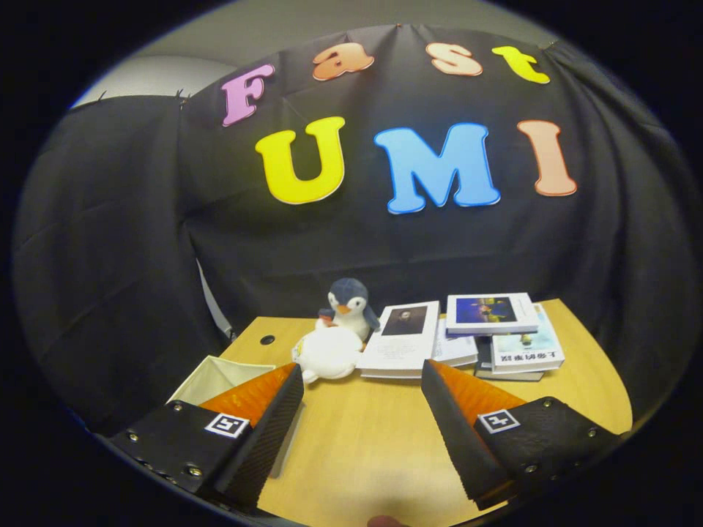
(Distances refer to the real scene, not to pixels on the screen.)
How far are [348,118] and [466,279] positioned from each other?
28.07 inches

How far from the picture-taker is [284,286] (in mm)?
915

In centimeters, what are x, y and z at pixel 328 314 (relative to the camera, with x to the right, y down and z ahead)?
(-6.4, 15.9, 64.2)

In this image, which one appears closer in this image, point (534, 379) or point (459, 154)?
point (534, 379)

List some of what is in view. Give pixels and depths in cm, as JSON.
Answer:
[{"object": "pale open container", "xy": [215, 376], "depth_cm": 44.3}, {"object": "toy penguin", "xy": [351, 303], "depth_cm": 58.2}, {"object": "round white soft toy", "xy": [327, 353], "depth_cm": 51.0}, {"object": "wooden table", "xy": [362, 447], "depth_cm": 32.1}]

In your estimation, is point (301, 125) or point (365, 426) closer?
point (365, 426)

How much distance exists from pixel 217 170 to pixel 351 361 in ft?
3.04

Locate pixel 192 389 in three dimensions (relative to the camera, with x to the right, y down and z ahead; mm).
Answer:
(-348, 304, 364)

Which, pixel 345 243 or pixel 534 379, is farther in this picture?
pixel 345 243

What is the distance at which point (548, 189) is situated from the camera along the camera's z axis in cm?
52.9

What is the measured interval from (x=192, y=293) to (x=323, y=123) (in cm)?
96.7

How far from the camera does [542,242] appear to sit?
598 millimetres

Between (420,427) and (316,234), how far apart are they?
27.83 inches

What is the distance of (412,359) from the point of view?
1.470 ft

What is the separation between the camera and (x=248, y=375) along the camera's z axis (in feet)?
1.36

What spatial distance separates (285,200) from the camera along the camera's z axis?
0.79 metres

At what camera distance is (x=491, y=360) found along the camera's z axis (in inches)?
16.72

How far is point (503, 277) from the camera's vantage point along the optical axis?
2.242ft
